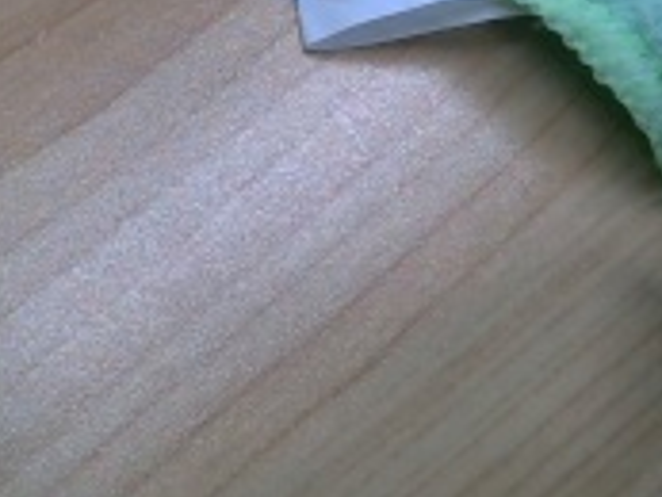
Tell me the distance from the viewpoint to the point at (545, 147). (in millimeters) 109 millimeters.
The point at (323, 487) and the point at (575, 74): how much farther off is the second one (millimeters)? 20 millimeters.
How far apart are the point at (288, 246) and the point at (495, 410) in real space, point to point (millimeters)? 30 millimeters.
I want to know how far the point at (288, 246) is from the camera. (in millimeters) 100 millimeters.
How far does the camera sit from the point at (495, 410) (millimeters)? 98 millimeters.
Report the depth value at the point at (484, 269). (in millimeters) 103 millimeters.
Range to the point at (51, 280) (millimeters)? 95 millimeters.
what is distance between the point at (323, 487) and the point at (51, 280)
(in millimeters) 38 millimeters.
